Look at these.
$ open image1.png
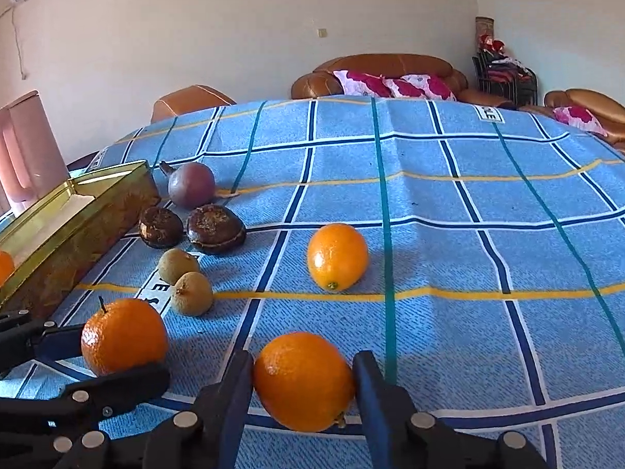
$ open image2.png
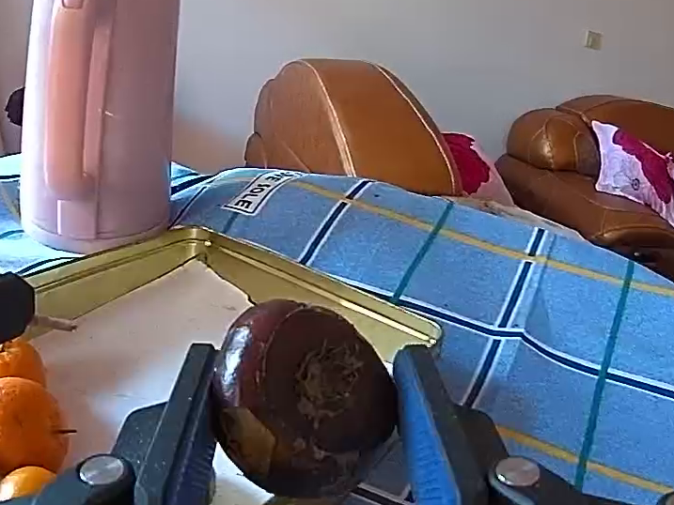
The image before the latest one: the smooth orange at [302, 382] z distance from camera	0.102 m
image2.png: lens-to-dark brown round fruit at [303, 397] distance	0.103 m
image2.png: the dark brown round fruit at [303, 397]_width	0.036 m
